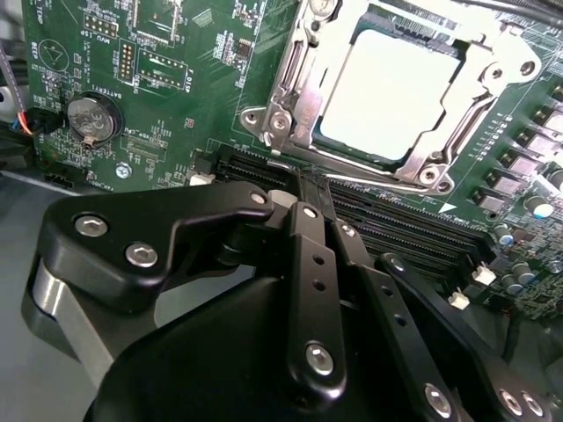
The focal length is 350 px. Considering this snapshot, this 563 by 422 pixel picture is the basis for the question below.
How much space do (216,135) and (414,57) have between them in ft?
0.283

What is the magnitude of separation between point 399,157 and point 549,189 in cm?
7.6

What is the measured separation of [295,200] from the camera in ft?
0.445

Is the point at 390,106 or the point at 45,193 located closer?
the point at 390,106

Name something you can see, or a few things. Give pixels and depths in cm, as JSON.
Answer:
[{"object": "flat square cpu", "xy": [391, 98], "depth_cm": 13.4}, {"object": "round silver coin battery", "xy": [92, 119], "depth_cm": 15.0}, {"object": "thin silver cpu cover", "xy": [290, 79], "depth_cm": 13.4}, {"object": "green motherboard", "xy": [177, 105], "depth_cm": 15.1}]

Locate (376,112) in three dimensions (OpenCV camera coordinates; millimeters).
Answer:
(38, -38, 138)

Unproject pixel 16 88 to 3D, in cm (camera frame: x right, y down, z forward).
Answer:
(-10.1, -4.6, 13.2)

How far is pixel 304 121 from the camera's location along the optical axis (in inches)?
5.59

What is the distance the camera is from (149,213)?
0.087 metres

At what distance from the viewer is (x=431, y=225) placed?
0.567ft

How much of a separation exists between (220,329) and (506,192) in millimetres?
144

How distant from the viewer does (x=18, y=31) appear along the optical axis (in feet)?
0.502

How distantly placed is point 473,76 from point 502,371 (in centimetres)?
10.1

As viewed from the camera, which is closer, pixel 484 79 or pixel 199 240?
pixel 199 240

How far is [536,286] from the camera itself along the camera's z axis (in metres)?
0.194

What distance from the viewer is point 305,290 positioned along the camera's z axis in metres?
0.081

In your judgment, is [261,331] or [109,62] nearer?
[261,331]

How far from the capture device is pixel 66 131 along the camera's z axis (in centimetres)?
16.2
